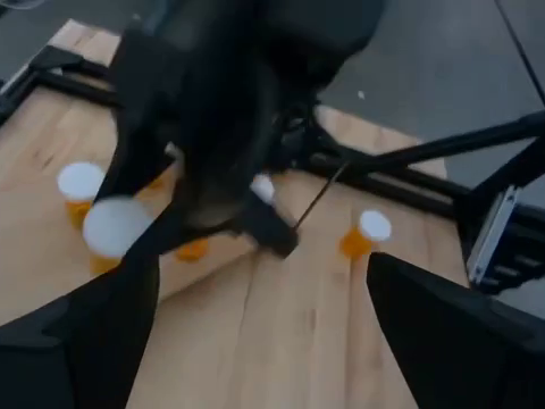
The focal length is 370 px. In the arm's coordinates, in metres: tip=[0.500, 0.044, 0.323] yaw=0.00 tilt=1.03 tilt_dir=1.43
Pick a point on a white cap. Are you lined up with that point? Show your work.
White cap: pixel (117, 220)
Spot straight below the gripper: below the image
Gap right in the image ≈ -0.067 m
Gap up in the image ≈ 0.098 m
Image right, in the arm's axes = (cos(yaw), sin(yaw)) = (cos(0.00), sin(0.00)) = (1.000, 0.000)
Image up, in the arm's axes = (-sin(yaw), cos(yaw)) = (0.000, 1.000)
Move = gap right × image right + gap up × image up = -0.067 × (1.000, 0.000) + 0.098 × (0.000, 1.000) = (-0.067, 0.098) m
Goal = tip + move = (0.500, 0.044) + (-0.067, 0.098) = (0.433, 0.142) m
Distance to move = √((-0.067)² + 0.098²) = 0.119 m
Lined up (within 0.02 m)? 0.119 ≥ 0.02, so no
